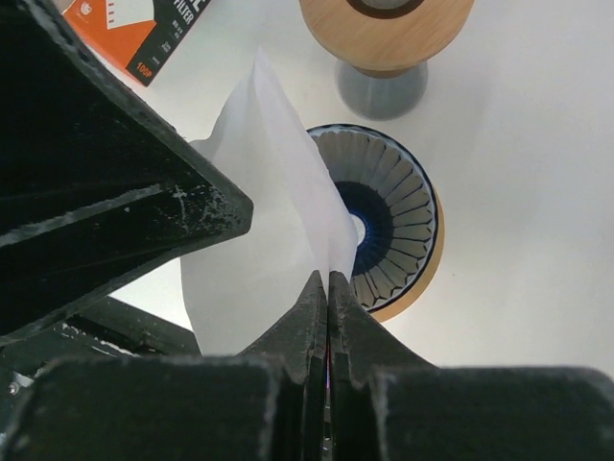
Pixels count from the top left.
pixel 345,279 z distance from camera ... 129 mm
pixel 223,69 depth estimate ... 433 mm
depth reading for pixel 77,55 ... 75 mm
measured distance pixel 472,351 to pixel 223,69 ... 371 mm
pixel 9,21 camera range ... 69 mm
